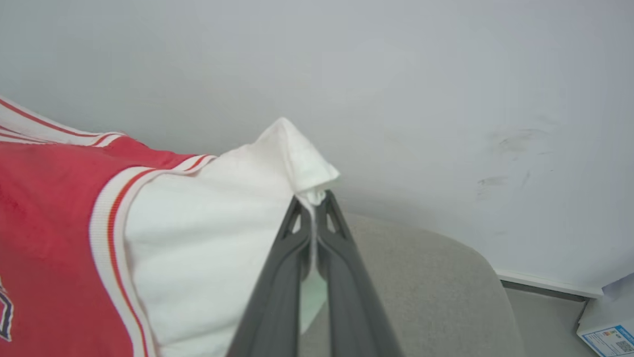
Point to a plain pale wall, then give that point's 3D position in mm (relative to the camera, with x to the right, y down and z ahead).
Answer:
[401, 63], at (128, -173, 420)

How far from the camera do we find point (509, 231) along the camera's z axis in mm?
657

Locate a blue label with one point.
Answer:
(615, 340)

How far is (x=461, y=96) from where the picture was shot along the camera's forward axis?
1.462ft

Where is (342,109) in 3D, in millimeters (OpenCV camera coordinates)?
(43, -119, 480)

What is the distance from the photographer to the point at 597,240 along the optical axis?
650 millimetres

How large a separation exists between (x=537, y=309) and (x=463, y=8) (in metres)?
0.746

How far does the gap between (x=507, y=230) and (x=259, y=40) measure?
676mm

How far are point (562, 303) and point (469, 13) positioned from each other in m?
0.800

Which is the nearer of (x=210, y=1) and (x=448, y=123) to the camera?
(x=210, y=1)

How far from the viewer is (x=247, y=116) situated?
1.654 ft

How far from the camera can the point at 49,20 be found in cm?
41.4

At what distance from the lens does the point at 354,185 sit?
1.970ft

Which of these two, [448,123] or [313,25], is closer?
[313,25]

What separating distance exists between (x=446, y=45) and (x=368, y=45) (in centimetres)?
11.0

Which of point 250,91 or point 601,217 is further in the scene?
point 601,217

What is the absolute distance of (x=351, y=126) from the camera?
50.1cm

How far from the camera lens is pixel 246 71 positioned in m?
0.447

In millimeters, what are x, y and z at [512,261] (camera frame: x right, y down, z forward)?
(526, 222, 740)
